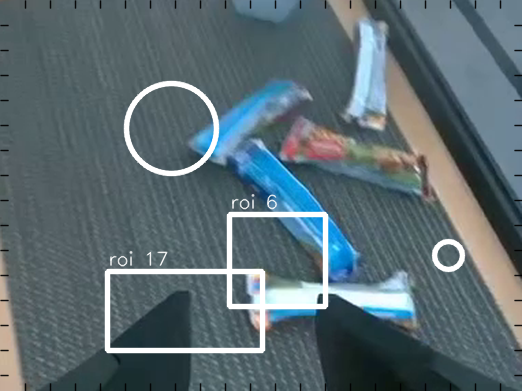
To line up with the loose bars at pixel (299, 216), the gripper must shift right.
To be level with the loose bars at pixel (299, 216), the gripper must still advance 23.1 cm.
